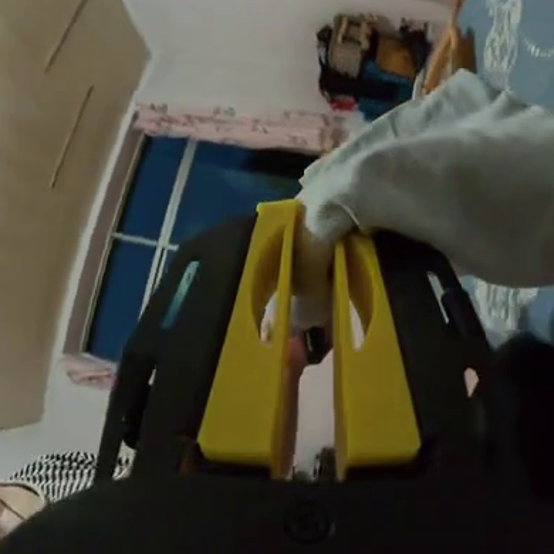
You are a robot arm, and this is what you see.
Operator: Relative to the camera, is the surface at (546, 58) nearer than the surface at (124, 226)? (Y/N)
Robot: Y
Operator: Taking depth into account, what's the distance between the surface at (195, 193) and the surface at (124, 226)? In metres, please. Tell me briefly.
Robot: That's roughly 1.06 meters.
Operator: How far do you reckon the surface at (546, 58) is from the surface at (247, 189)? In metres, please. Tell me briefly.
Robot: Roughly 4.35 meters.
Operator: Checking: how far is the surface at (247, 189) from my camera right now? In metres, please. Tell me briefly.
Robot: Approximately 4.86 meters.
Operator: Which of the two, the surface at (337, 517) or the surface at (210, 188), is further from the camera? Tell me briefly.
Robot: It's the surface at (210, 188).
Operator: distance from camera to the surface at (156, 149)? In metres, please. Tell me briefly.
Robot: About 5.10 meters from the camera.
Operator: The surface at (195, 193) is less than 2 meters from camera, true? (Y/N)
Robot: N
